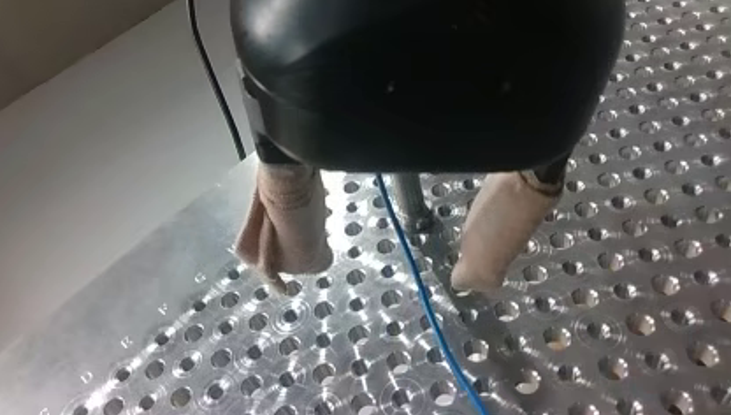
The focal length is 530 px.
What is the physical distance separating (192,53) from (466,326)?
200.5 cm

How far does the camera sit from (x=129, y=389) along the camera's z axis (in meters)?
0.212

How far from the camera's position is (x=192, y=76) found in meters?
1.862

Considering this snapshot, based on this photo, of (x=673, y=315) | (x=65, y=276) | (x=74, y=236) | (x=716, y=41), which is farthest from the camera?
(x=74, y=236)

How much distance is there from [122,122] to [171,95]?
17.8cm

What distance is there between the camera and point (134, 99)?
1841 millimetres

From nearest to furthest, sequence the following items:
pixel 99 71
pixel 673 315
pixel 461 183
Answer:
pixel 673 315 < pixel 461 183 < pixel 99 71

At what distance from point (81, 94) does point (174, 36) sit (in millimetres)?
416

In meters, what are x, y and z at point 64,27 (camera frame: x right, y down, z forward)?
(-1.177, -0.703, 2.119)

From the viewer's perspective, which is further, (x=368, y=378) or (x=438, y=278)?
(x=438, y=278)

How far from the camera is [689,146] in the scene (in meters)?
0.235

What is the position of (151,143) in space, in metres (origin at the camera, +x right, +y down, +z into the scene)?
(-0.642, -0.193, 1.622)

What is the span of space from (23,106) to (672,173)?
7.491 feet

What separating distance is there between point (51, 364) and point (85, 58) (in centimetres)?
228.4

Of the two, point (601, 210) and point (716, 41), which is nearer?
point (601, 210)

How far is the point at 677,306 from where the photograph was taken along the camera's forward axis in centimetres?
18.5

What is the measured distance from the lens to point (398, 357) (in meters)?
0.196

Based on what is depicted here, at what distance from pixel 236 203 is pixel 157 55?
1.985 metres

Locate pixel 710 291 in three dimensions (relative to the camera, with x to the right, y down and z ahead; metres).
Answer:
(0.121, 0.029, 0.186)

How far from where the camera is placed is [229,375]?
0.677 ft

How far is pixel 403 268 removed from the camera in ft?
0.733

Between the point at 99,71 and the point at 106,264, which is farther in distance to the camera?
the point at 99,71

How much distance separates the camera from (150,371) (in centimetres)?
21.5
